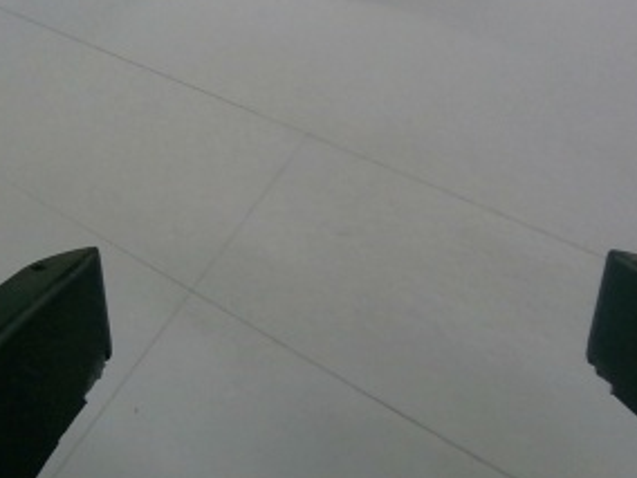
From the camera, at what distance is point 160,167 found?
0.755 ft

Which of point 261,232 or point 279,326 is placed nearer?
point 279,326

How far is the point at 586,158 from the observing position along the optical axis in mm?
220

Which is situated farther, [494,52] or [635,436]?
[494,52]

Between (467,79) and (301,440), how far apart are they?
7.34 inches

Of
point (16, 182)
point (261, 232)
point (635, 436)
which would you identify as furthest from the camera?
point (16, 182)

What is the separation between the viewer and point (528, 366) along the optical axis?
0.583 ft

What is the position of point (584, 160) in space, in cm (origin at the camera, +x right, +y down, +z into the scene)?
(11.8, -3.5, 21.9)

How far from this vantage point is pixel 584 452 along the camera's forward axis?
6.45 inches

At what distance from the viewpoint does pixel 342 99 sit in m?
0.244

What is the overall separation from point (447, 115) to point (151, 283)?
0.513ft

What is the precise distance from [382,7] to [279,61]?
0.069m

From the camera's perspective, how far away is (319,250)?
20.4cm

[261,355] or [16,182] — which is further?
[16,182]

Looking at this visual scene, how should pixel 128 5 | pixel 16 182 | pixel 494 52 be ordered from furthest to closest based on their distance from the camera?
pixel 128 5 → pixel 494 52 → pixel 16 182

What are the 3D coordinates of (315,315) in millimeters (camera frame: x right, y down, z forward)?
(-1, 30, 191)

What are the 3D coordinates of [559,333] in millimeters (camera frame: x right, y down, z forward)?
(89, 35, 183)

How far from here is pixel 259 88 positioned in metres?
0.251

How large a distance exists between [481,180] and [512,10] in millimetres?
118

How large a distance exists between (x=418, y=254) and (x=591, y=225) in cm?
7.2

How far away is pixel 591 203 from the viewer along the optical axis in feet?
0.685

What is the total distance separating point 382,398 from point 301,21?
0.208 meters

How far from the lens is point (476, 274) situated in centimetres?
19.6
